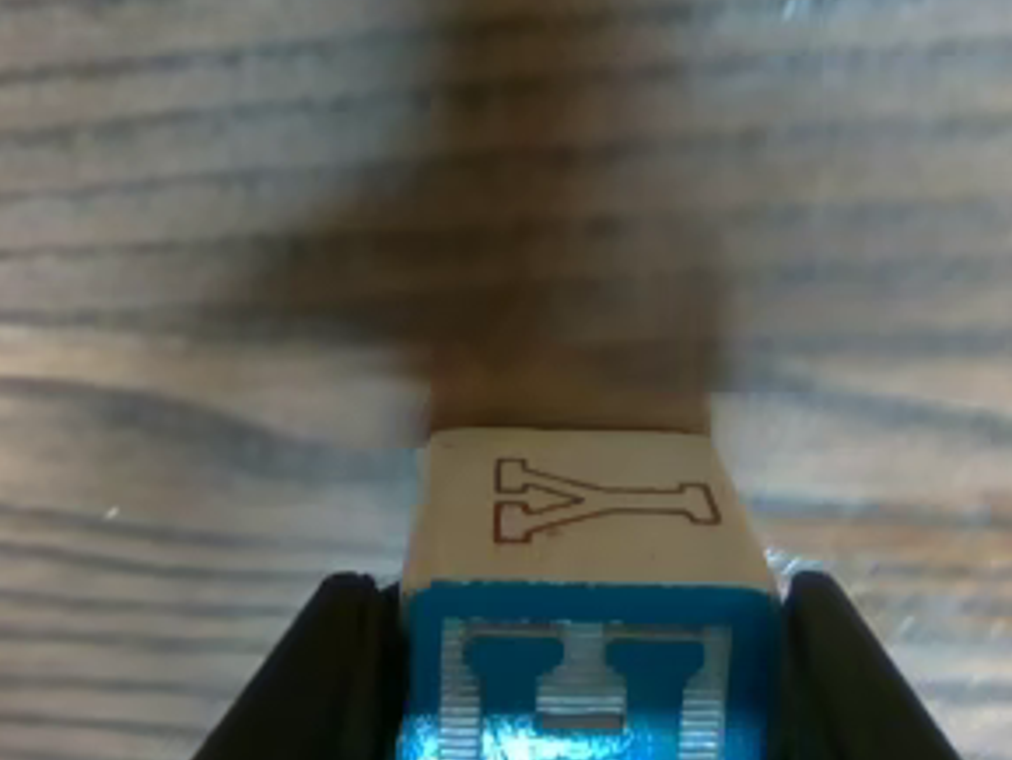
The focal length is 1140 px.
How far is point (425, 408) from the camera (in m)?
0.120
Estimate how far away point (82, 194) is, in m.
0.116
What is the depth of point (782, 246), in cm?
11.6
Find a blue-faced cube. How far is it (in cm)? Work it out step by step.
Location: (586, 576)
Endpoints: (409, 647), (773, 657)
Size in pixels = sqrt((773 - 409)^2 + (657 - 647)^2) = 364 px
Physical size ≈ 2.6 cm
Depth = focal length * physical size / size in pixels = 1140 * 2.6 / 364 = 8.1 cm
